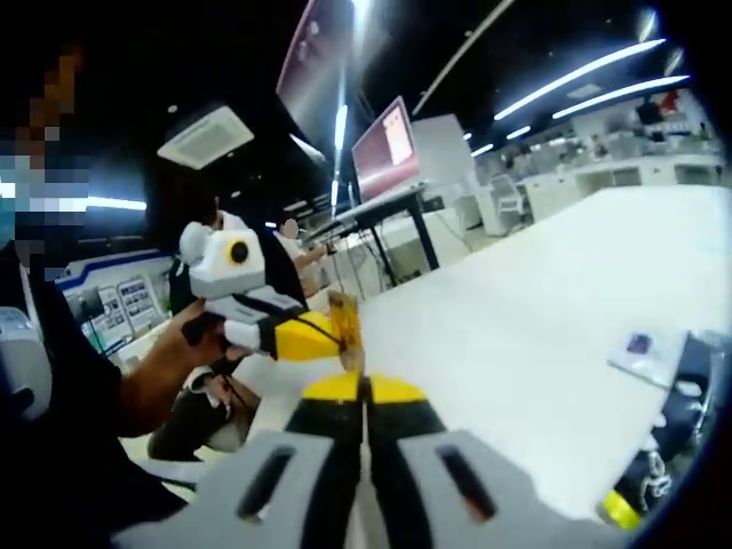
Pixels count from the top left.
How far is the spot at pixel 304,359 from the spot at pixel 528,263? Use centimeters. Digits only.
35.2

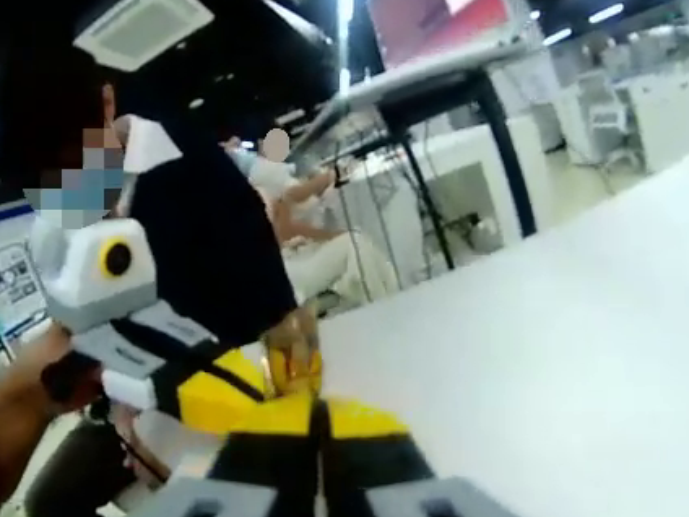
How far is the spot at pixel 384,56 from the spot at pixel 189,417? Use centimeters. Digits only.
67.8

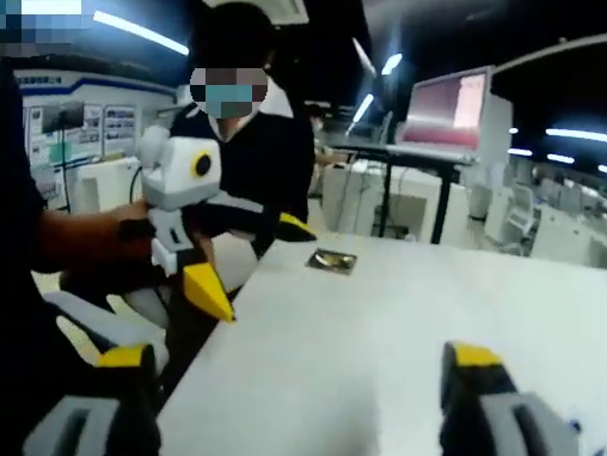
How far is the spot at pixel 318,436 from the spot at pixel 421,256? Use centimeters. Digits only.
34.7

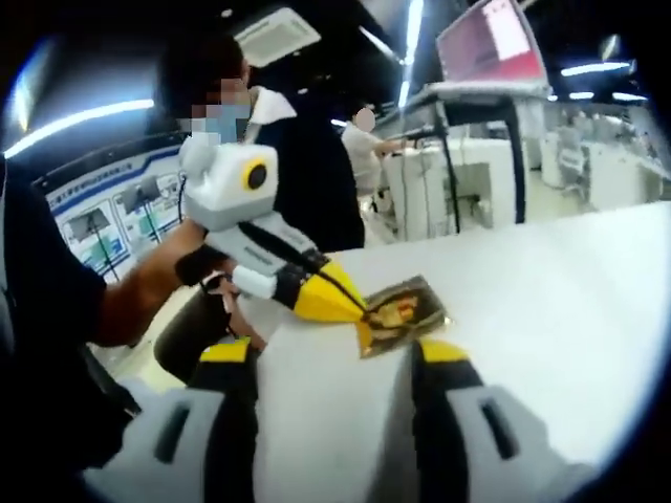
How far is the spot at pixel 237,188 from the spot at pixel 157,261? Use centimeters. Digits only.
11.1

